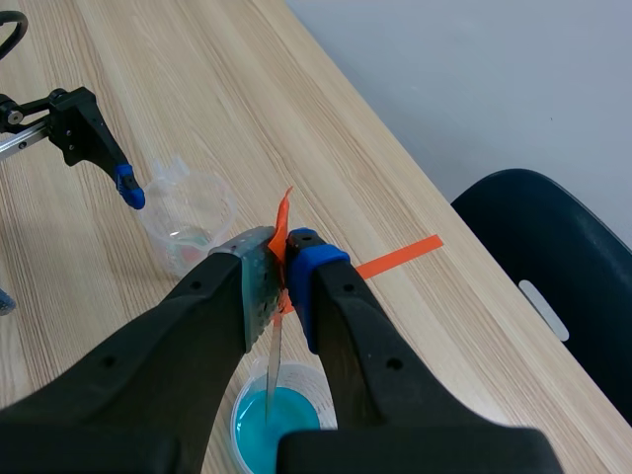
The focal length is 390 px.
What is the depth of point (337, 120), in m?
0.656
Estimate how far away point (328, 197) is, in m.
0.556
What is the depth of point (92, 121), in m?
0.265
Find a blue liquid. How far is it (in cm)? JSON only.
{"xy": [292, 414], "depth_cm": 36.7}
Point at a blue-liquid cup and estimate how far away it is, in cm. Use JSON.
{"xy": [306, 380], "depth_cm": 40.3}
